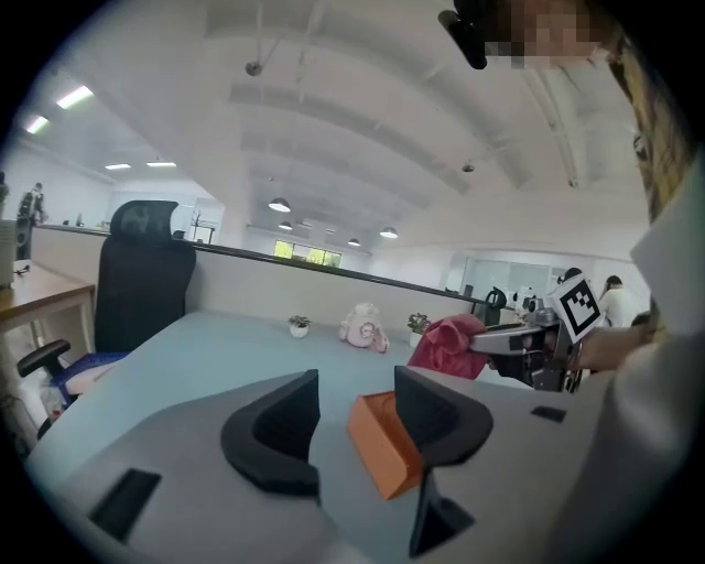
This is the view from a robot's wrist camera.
Prompt: How much is the distance from the spot at pixel <335, 312> to the spot at pixel <259, 177>? I need it in feet. Just the number.
Response: 17.4

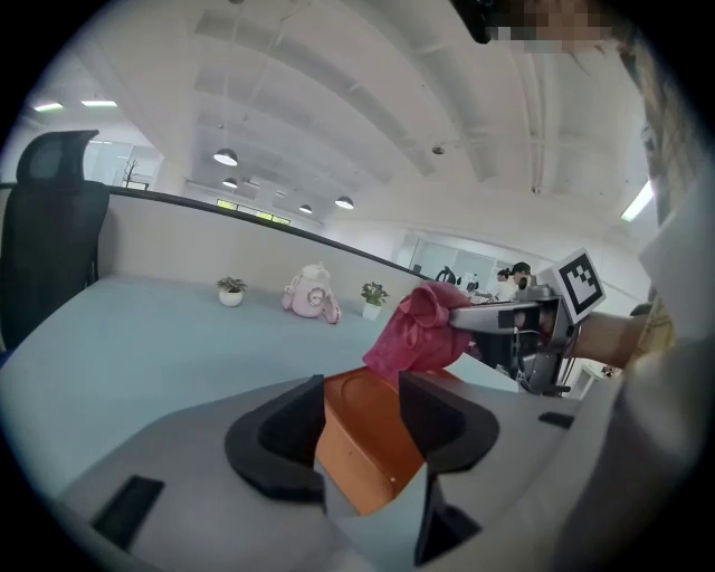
Prompt: How much is the distance from the spot at pixel <336, 163> to the spot at pixel <372, 238>? I need it in feet. Just the number.
Response: 7.3

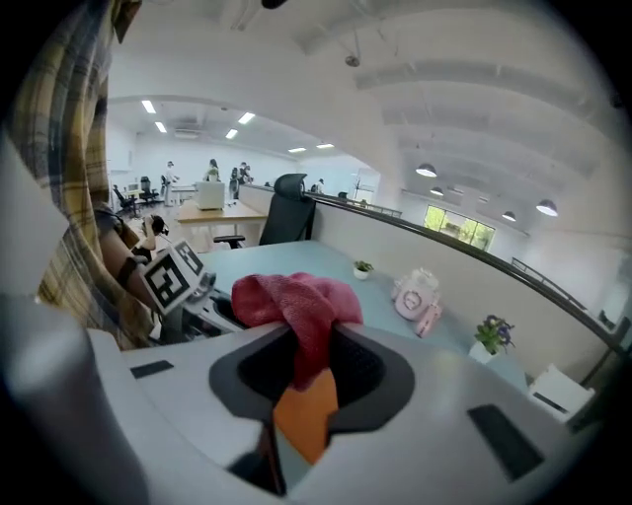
Prompt: How much is the distance from the spot at pixel <278, 213> to the spot at pixel <359, 141>? I need it in feet. Just the number.
Response: 12.5

